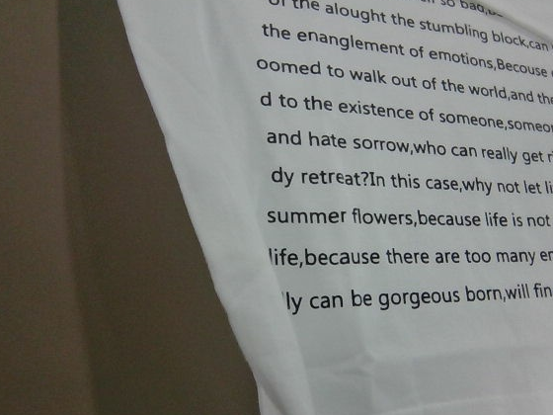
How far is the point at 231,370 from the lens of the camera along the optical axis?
0.217 meters

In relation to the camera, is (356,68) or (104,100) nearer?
(104,100)

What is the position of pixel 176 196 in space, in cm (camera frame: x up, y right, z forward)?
(0.6, -5.0, 23.1)

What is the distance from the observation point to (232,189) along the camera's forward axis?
0.729 feet

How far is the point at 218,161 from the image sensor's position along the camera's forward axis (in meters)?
0.226

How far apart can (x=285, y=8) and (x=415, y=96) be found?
0.323 feet

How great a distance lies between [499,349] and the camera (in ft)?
0.867

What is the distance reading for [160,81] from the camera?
0.769 feet

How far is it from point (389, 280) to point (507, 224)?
9.6 centimetres

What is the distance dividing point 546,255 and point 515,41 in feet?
0.523

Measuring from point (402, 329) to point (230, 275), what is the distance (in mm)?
107

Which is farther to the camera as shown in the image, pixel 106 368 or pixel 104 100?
pixel 104 100

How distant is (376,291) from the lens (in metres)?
0.251

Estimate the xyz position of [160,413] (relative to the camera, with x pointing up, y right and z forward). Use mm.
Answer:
(-92, -52, 203)

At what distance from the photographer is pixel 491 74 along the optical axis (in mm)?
322

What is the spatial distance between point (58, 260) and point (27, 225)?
0.069 ft

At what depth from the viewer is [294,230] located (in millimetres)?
246

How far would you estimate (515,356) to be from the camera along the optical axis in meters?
0.266

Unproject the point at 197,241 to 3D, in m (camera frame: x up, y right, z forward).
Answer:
(-0.017, -0.040, 0.228)

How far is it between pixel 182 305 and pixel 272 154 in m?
0.094

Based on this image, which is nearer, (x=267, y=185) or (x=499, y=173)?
(x=267, y=185)

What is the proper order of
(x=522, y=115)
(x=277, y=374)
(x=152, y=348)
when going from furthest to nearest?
(x=522, y=115), (x=152, y=348), (x=277, y=374)

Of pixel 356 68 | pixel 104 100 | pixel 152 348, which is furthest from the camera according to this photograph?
pixel 356 68
